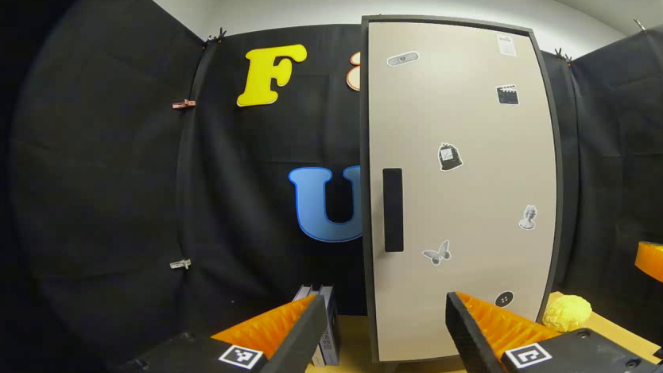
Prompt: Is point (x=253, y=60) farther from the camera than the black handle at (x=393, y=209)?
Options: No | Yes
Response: Yes

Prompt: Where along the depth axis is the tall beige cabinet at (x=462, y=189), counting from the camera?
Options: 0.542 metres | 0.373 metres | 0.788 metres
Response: 0.373 metres

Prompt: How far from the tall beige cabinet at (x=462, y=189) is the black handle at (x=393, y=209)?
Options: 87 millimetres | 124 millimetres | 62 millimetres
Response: 124 millimetres

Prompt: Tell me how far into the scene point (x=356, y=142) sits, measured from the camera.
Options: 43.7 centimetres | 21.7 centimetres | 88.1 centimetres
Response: 88.1 centimetres

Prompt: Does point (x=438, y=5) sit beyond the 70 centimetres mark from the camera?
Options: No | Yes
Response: Yes

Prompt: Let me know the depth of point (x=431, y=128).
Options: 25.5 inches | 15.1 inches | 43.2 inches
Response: 15.1 inches

